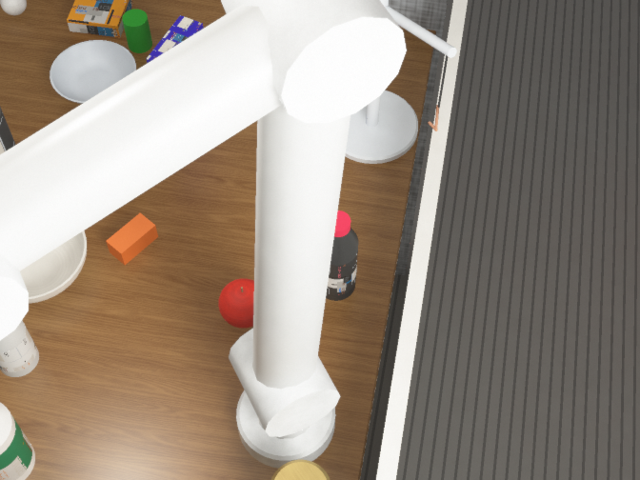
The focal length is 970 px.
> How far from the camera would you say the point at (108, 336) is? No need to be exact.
about 4 ft
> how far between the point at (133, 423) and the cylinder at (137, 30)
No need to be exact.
about 2 ft
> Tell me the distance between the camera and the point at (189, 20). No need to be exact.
about 4 ft
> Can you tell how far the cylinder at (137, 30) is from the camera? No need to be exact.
about 5 ft
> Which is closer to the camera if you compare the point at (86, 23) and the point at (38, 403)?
the point at (38, 403)
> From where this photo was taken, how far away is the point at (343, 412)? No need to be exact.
about 4 ft
